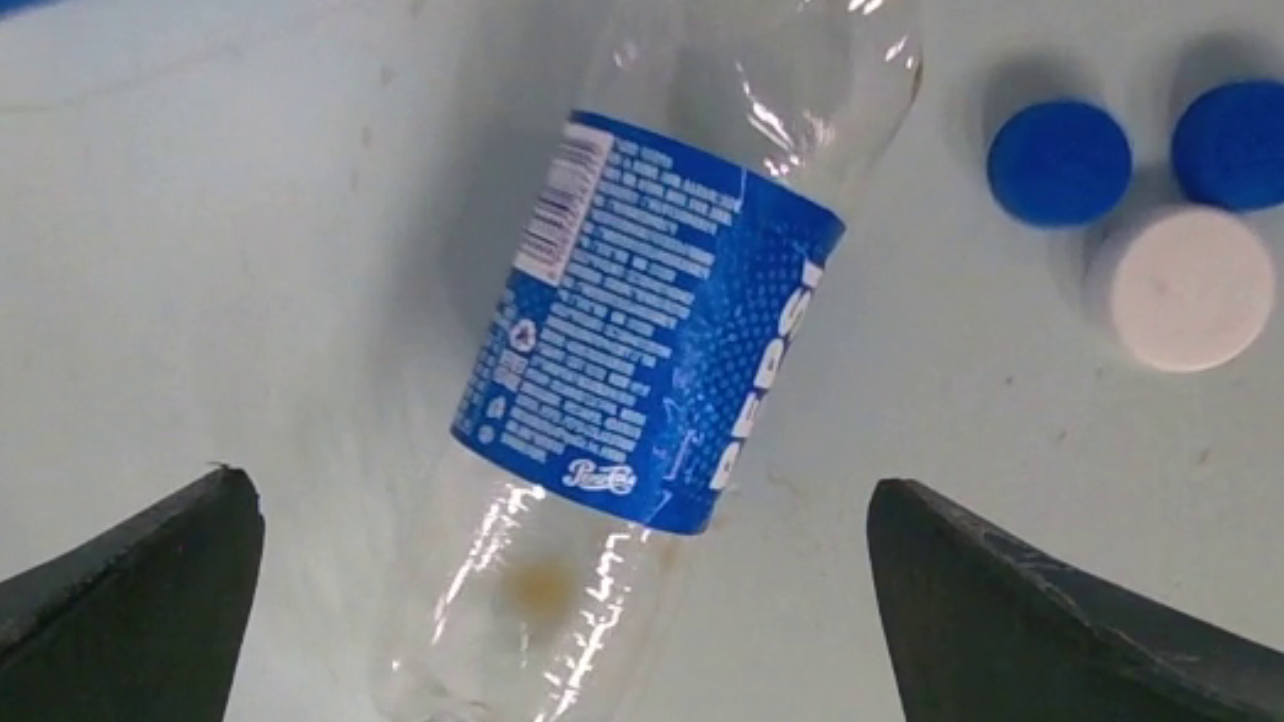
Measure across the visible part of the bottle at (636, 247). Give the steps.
Actual span: about 6.2 cm
Edge pixels: (538, 200), (799, 326)
Span in pixels = sqrt((799 - 538)^2 + (326 - 200)^2) = 290 px
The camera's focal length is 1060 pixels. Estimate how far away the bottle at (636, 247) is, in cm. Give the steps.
Depth = focal length * actual span / span in pixels = 1060 * 6.2 / 290 = 22.7 cm
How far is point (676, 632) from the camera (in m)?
0.279
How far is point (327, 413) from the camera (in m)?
0.274
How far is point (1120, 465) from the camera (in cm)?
26.5
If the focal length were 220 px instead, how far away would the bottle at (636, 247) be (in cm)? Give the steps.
Depth = focal length * actual span / span in pixels = 220 * 6.2 / 290 = 4.7 cm
